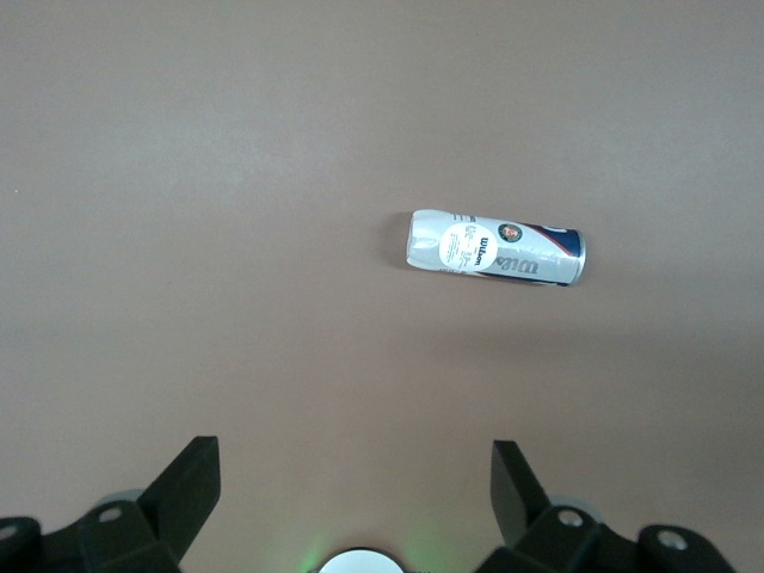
- the can located at 447,241 L-R distance from jaws (mm; count right as positive): 83
- the can located at 447,241 distance from viewpoint (mm): 555
